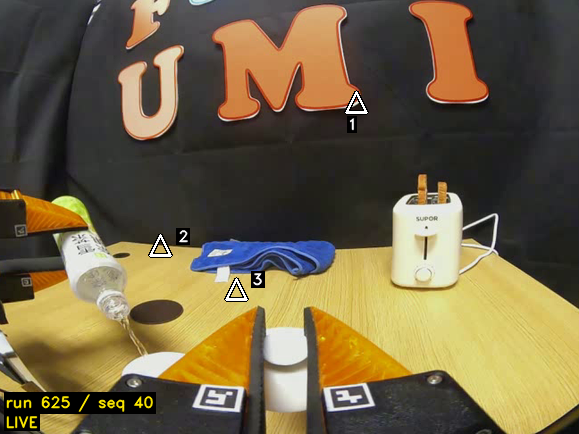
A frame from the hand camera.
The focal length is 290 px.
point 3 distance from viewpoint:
20 inches
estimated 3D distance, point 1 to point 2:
29 inches
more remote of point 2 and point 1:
point 2
